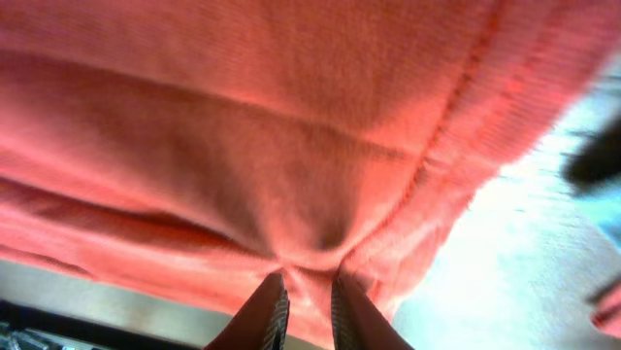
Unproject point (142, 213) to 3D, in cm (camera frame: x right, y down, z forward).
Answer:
(-6.4, 1.5, 12.1)

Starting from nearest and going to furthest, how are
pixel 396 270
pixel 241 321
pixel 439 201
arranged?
pixel 241 321 < pixel 439 201 < pixel 396 270

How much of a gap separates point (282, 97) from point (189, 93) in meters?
0.025

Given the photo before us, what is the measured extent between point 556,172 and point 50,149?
14.6cm

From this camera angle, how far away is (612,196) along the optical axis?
0.066 metres

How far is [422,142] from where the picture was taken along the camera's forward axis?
0.074 meters

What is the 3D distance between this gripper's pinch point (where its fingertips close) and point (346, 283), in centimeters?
1.7

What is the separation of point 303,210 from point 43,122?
8.4 cm

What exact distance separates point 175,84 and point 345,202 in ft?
0.181

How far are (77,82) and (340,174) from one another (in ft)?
0.249

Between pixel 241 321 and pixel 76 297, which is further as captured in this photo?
pixel 76 297

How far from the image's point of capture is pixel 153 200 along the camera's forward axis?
0.110 meters

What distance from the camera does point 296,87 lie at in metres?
0.072

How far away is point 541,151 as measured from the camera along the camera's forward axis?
0.239ft

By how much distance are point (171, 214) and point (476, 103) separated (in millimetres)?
104

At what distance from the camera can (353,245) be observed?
0.339 feet

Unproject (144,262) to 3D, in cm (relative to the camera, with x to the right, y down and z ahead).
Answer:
(-8.3, 4.5, 15.8)

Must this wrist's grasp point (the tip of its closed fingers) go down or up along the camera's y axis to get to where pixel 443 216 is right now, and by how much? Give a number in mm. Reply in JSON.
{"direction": "up", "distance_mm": 23}

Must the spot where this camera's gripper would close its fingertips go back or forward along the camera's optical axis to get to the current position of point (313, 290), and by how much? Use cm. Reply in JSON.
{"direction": "forward", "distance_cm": 3.1}

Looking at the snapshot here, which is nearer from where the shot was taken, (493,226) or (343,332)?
(343,332)

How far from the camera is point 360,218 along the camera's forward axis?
0.093 m

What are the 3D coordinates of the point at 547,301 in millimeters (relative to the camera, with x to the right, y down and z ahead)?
(91, 48, 118)

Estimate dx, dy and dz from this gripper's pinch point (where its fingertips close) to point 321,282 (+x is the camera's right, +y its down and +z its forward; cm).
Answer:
(0.6, 0.7, 2.8)

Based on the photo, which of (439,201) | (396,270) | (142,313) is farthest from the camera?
(142,313)

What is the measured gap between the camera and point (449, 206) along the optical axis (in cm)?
8.8

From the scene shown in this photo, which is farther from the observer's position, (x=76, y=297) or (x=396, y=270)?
(x=76, y=297)

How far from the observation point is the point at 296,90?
0.073m
